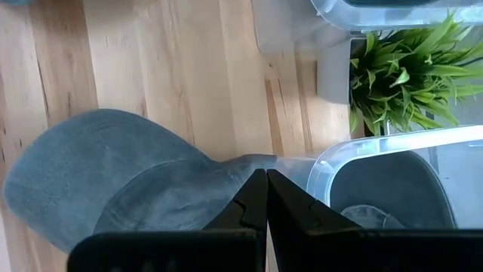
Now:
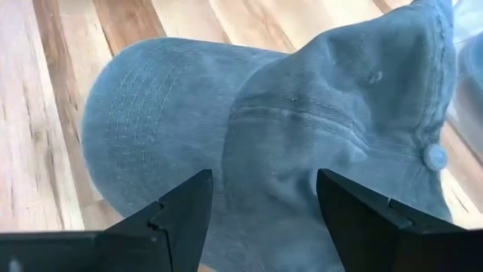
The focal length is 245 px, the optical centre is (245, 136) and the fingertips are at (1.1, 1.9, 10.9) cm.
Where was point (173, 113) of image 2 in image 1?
[70, 195]
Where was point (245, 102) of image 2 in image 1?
[113, 208]
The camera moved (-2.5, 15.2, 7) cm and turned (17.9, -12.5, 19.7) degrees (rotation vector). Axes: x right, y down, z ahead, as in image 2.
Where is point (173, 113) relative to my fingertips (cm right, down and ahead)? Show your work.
In image 1: (70, 195)
Lens distortion: small
Corrected for the turn = (70, 195) rotated by (-17.9, 12.5, -19.7) degrees = (162, 324)
Parallax in y = 324 - 113 = 211 px
Pixels from centre = 324 - 136 = 188 px
Depth = (focal length · move down - pixels from centre · move ahead) / parallax = (245 · 15.2 - 188 · 7) / 211 = (3724 - 1316) / 211 = 2408 / 211 = 11.4 cm
Right of the camera = (x - centre x) · depth / focal length = (173 - 245) · 11.4 / 245 = -3.4 cm
Down from the camera = (y - centre y) · depth / focal length = (113 - 136) · 11.4 / 245 = -1.1 cm
Offset = (right, down, depth) - fingertips = (-3.4, -1.1, 11.4) - (1.1, 1.9, 10.9) = (-4.5, -3.0, 0.5) cm
Between the fingers? no
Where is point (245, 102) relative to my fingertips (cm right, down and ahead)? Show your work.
In image 1: (113, 208)
Lens distortion: small
Corrected for the turn = (113, 208) rotated by (-17.9, 12.5, -19.7) degrees = (206, 329)
Parallax in y = 329 - 102 = 227 px
Pixels from centre = 329 - 136 = 193 px
Depth = (focal length · move down - pixels from centre · move ahead) / parallax = (245 · 15.2 - 193 · 7) / 227 = (3724 - 1351) / 227 = 2373 / 227 = 10.5 cm
Right of the camera = (x - centre x) · depth / focal length = (245 - 245) · 10.5 / 245 = 0.0 cm
Down from the camera = (y - centre y) · depth / focal length = (102 - 136) · 10.5 / 245 = -1.5 cm
Offset = (right, down, depth) - fingertips = (0.0, -1.5, 10.5) - (1.1, 1.9, 10.9) = (-1.1, -3.4, -0.4) cm
Between the fingers? no
